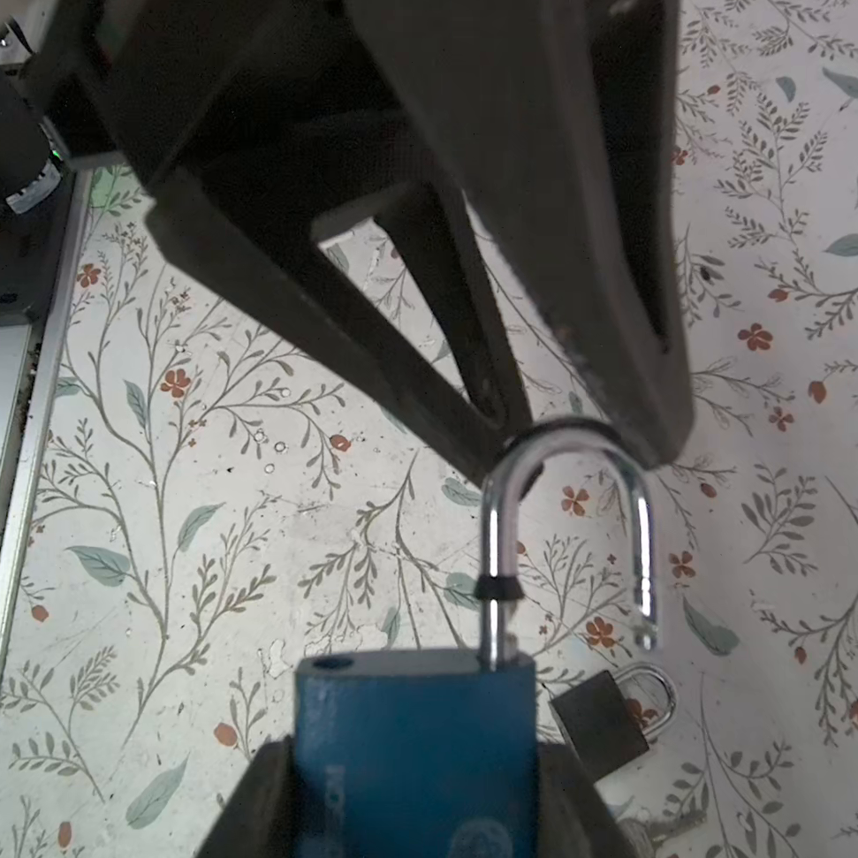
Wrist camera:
If the image were flipped left-to-right, on which side of the small dark padlock seen at (x=603, y=723) would the blue padlock seen at (x=415, y=807) be, left or right?
a) left b) right

b

To slide the blue padlock seen at (x=415, y=807) away from the small dark padlock seen at (x=603, y=723), which way should I push it, right or left, from the camera's view?
a) left b) right

a

